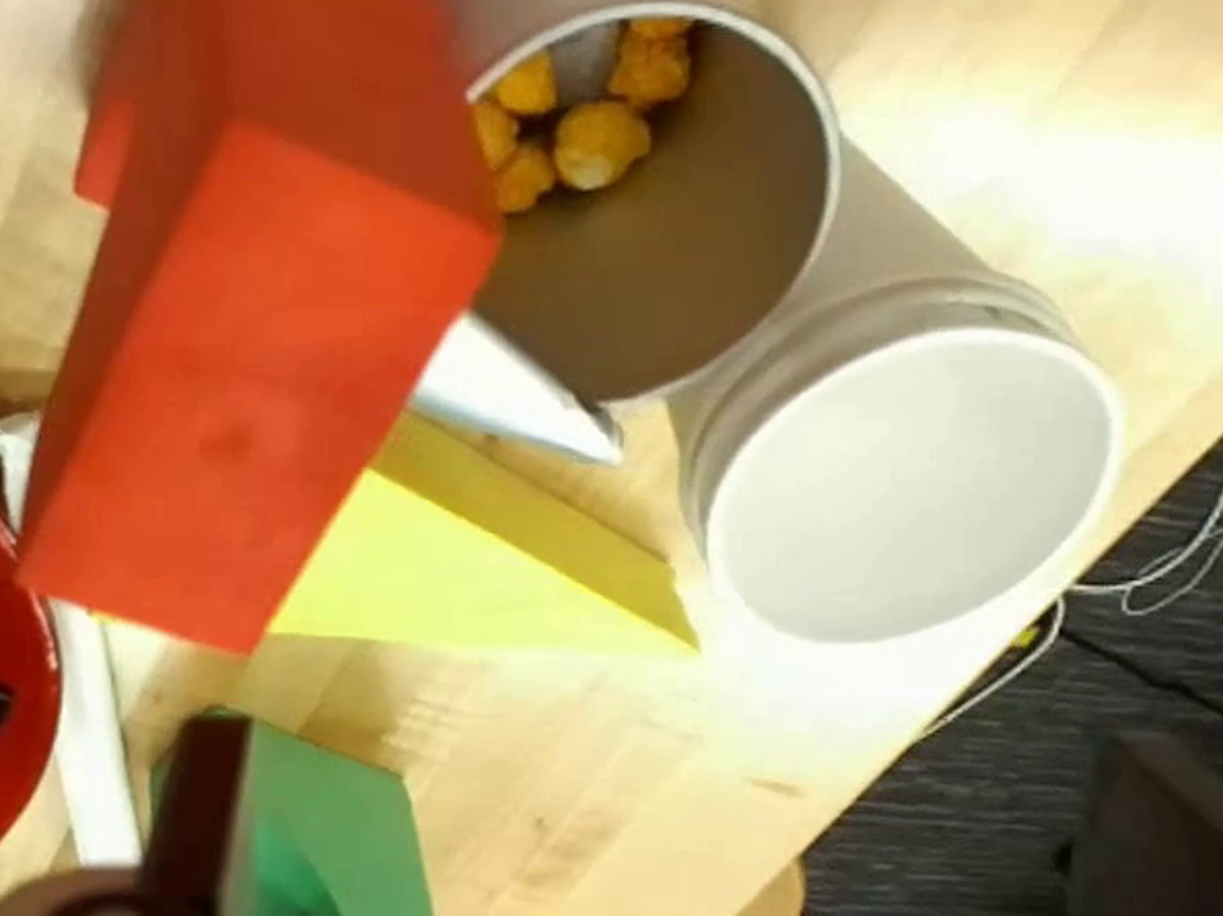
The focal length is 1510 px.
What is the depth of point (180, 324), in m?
0.177
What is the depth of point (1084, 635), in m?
2.096
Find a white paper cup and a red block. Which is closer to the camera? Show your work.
White paper cup: at (902, 427), depth ≈ 27.8 cm
Red block: at (289, 175), depth ≈ 16.6 cm
Depths: 16.6 < 27.8
Answer: red block
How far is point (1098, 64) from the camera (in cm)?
34.3
